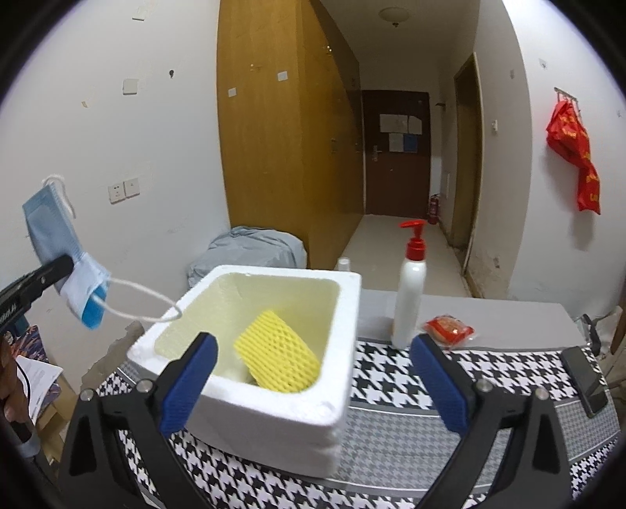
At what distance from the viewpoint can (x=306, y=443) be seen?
0.127 meters

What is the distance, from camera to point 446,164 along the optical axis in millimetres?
2692

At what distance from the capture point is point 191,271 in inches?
48.25

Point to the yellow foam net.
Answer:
(280, 354)

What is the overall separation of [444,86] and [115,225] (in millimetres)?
3678

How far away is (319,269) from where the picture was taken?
178.4 cm

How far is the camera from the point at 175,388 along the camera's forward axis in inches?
2.72

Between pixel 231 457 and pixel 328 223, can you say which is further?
pixel 328 223

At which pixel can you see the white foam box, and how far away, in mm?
[337, 396], 125 mm

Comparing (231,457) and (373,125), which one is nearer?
(231,457)

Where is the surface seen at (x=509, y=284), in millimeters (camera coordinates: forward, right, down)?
(1042, 1135, 101)

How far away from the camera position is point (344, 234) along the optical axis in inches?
100.80

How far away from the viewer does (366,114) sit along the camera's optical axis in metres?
3.069

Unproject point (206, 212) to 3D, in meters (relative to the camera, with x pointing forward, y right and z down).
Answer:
(1.380, -0.675, -0.341)

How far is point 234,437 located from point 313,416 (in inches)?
3.96

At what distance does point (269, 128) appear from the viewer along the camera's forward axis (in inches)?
48.40

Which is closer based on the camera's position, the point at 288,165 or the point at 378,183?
the point at 288,165

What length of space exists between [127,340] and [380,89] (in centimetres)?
407.4

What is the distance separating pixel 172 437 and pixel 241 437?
0.168 m
